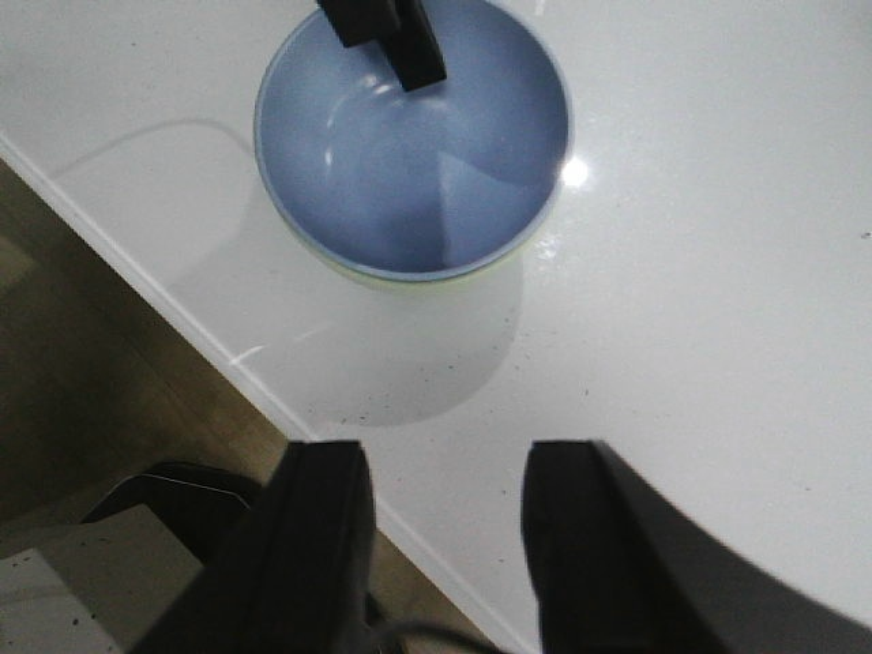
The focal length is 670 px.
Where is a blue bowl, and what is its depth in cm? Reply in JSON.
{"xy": [418, 184], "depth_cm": 33.9}
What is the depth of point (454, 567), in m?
0.296
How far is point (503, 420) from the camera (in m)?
0.317
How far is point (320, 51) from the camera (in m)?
0.303
